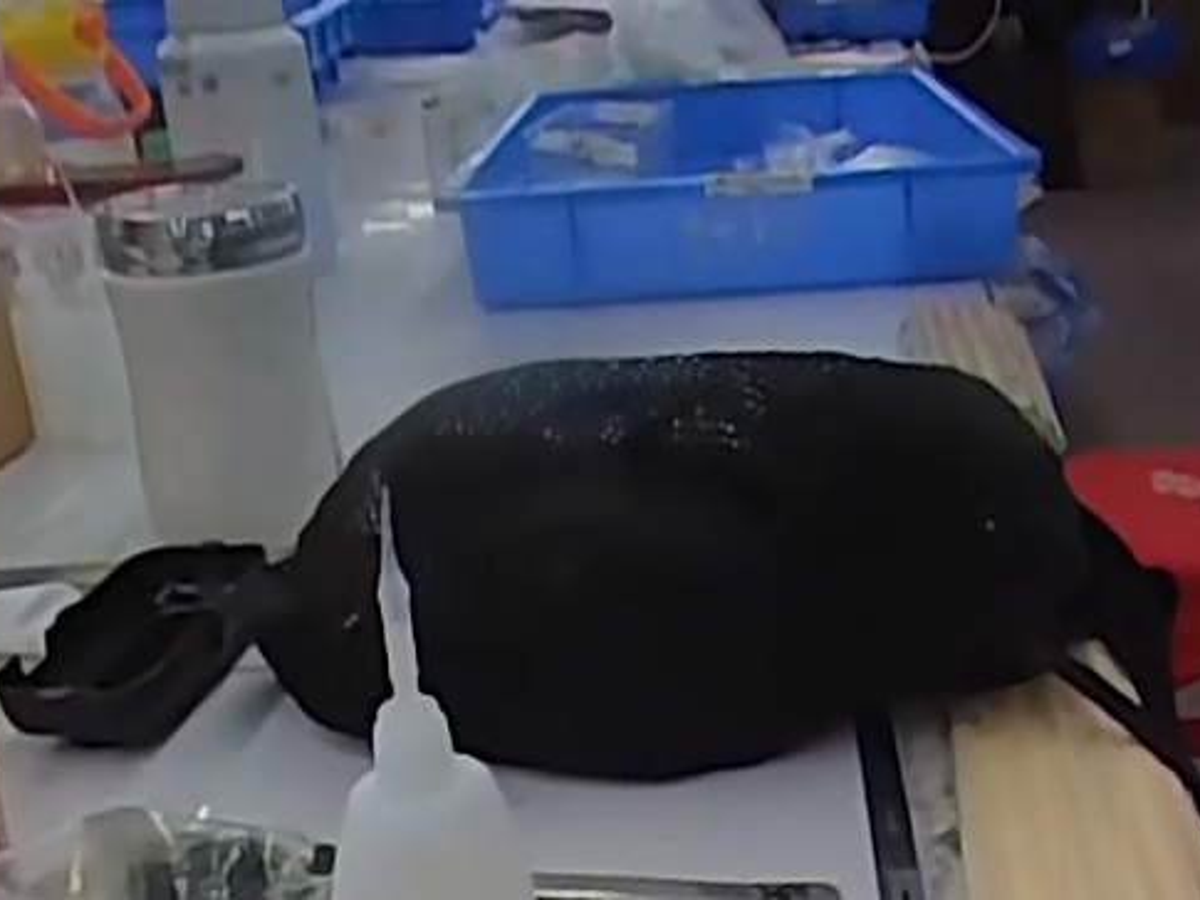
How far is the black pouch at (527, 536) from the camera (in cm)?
49.5
